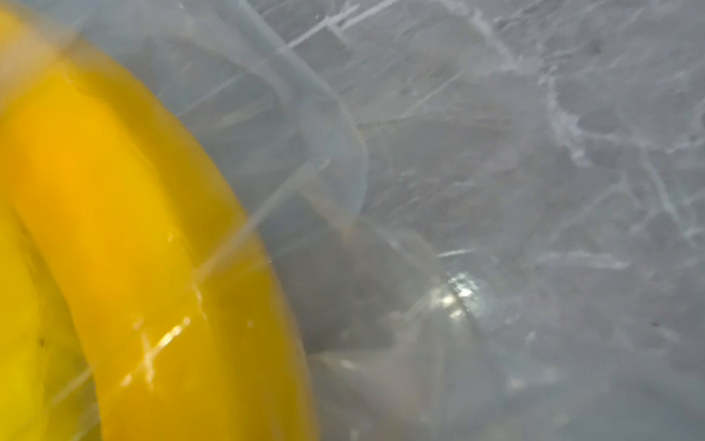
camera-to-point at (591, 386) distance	12.8 centimeters.
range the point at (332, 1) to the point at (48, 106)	9.4 centimeters.
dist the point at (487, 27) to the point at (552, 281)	6.1 centimeters.
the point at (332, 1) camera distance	16.2 centimeters.
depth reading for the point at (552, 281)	13.4 centimeters.
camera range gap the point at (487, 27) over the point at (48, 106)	6.1 centimeters.
